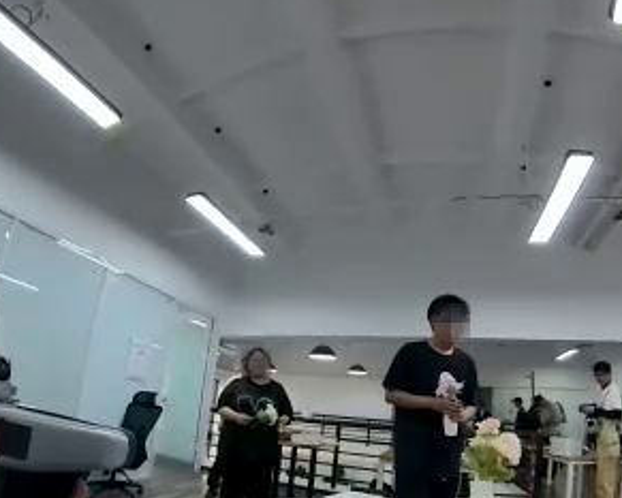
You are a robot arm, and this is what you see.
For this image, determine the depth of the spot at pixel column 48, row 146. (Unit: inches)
113 in.
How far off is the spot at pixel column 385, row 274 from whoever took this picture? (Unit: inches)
176 in.
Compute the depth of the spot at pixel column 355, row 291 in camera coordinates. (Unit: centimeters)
448 cm.
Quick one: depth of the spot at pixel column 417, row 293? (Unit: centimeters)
420 cm.
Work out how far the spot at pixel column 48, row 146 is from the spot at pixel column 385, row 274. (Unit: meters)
4.31 m.
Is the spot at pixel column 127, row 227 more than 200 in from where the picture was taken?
No.
